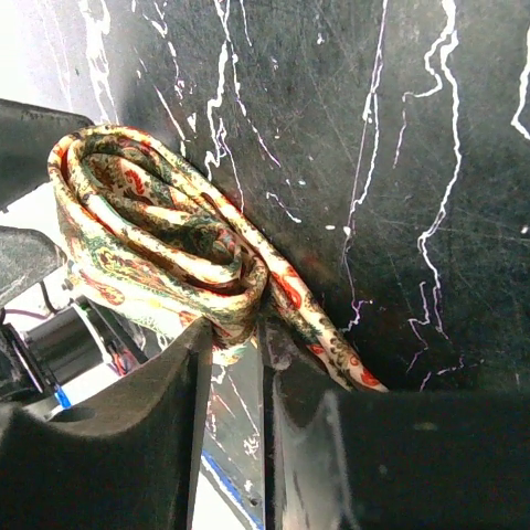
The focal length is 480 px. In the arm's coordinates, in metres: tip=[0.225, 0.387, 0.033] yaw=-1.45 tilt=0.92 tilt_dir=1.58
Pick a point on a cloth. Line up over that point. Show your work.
Cloth: at (176, 262)
Spot straight below the gripper: (231, 326)
Offset right in the image ≈ -0.009 m
Offset up in the image ≈ 0.027 m
Image right, in the arm's axes = (cos(yaw), sin(yaw)) = (cos(-1.45), sin(-1.45)) = (0.121, -0.993)
Image up, in the arm's axes = (-sin(yaw), cos(yaw)) = (0.993, 0.121)
Move = offset right × image right + offset up × image up = -0.009 × (0.121, -0.993) + 0.027 × (0.993, 0.121) = (0.026, 0.012) m
New position = tip + move = (0.225, 0.387) + (0.026, 0.012) = (0.251, 0.399) m
Length of the move = √(0.026² + 0.012²) = 0.029 m
Lined up to begin with (within 0.02 m)? 0.029 ≥ 0.02, so no
